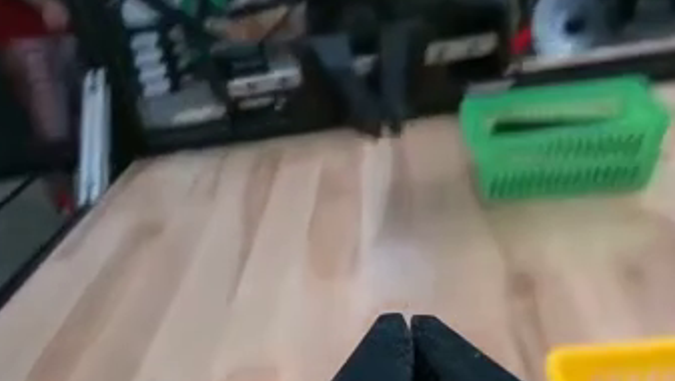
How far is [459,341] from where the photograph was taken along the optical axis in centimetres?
9.2

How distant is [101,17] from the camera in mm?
722

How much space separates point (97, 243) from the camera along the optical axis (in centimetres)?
57.3

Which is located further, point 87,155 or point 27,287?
point 87,155

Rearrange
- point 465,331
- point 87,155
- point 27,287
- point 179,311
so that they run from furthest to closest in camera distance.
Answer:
point 87,155 > point 27,287 > point 179,311 > point 465,331

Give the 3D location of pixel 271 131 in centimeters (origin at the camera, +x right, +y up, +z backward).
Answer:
(-7.5, 6.6, -76.2)

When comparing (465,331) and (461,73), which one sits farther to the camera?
(461,73)

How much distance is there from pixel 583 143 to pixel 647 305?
15.4 centimetres

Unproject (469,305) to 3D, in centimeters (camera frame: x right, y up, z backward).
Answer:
(8.0, -7.0, -38.9)

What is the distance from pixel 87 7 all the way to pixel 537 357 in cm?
60.0

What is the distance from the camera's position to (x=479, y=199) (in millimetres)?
522

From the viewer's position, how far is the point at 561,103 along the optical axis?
572mm

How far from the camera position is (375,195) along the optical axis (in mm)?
566

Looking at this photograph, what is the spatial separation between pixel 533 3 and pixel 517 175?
3167mm

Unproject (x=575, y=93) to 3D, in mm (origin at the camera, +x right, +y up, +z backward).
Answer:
(208, 84, -567)

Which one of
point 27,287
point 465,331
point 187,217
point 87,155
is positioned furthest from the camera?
point 87,155

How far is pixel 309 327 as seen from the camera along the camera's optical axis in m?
0.399

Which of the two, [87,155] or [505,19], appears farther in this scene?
[87,155]

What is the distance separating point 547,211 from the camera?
0.483m

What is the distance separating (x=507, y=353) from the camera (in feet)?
1.119

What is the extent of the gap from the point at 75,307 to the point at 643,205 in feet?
1.372

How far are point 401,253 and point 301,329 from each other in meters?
0.103

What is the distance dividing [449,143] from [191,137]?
0.307 meters
